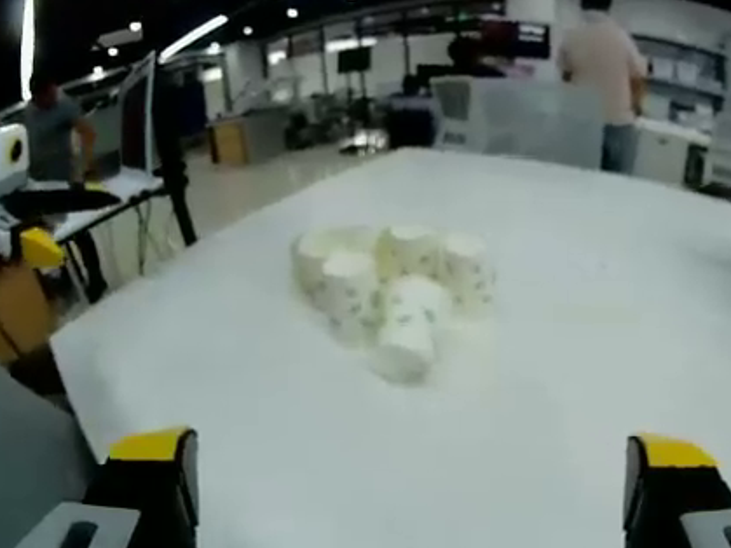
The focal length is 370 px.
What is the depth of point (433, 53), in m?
4.72
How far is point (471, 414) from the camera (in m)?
0.30
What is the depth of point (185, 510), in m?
0.07
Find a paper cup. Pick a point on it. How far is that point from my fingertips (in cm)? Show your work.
Where the fingertips would meet: pixel (437, 425), depth ≈ 12.8 cm
Paper cup: pixel (351, 290), depth ≈ 36.1 cm
Ahead = object depth − fingertip depth = 36.1 − 12.8 = 23.3 cm
Right of the fingertips ≈ -6.5 cm
Down from the fingertips ≈ -4.0 cm
Straight-line distance = √(ahead² + right² + down²) = √(23.3² + (-6.5)² + (-4.0)²) = 24.5 cm
